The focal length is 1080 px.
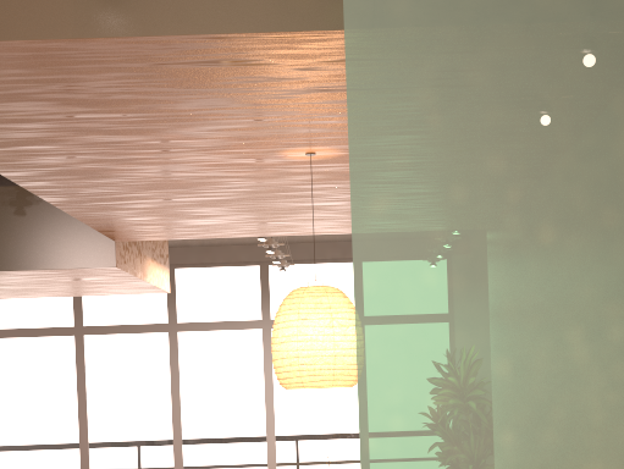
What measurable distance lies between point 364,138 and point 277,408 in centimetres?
979

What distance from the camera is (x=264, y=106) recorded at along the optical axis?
405cm

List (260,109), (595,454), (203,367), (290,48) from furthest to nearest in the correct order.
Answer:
(203,367)
(260,109)
(290,48)
(595,454)

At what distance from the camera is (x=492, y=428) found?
203 centimetres

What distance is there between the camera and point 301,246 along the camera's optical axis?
38.9ft

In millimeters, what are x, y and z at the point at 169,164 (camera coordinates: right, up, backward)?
(-640, 306, -5012)

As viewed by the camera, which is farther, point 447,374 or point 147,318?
point 147,318

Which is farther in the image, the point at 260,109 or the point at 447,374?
the point at 260,109

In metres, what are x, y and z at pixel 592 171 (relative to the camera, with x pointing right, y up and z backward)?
(0.54, 0.12, -2.08)

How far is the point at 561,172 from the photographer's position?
2.09m

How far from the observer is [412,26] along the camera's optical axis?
2.14 meters

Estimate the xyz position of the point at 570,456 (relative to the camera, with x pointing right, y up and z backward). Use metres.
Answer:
(0.50, -0.42, -2.01)

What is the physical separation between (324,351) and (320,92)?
119 cm

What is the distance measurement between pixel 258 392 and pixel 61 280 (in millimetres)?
3952

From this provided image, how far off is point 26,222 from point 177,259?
439cm

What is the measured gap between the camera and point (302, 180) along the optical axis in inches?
216

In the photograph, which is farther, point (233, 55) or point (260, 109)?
point (260, 109)

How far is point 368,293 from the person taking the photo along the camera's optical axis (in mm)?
2070

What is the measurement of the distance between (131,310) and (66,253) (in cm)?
444

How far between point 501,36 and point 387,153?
31 centimetres

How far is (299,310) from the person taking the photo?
4.62 metres

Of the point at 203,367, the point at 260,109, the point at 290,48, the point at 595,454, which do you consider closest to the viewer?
the point at 595,454

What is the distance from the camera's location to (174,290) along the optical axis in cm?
1187
